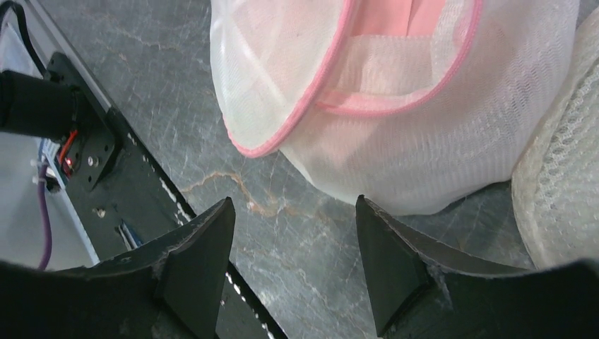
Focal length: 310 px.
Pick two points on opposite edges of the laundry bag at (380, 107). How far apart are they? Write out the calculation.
Physical size ≈ 15.1 cm
Opposite edges: (220, 107), (548, 107)
Size in pixels = 548 - 220 = 328 px
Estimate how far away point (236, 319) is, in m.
0.218
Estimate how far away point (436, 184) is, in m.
0.141
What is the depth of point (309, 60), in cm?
13.2
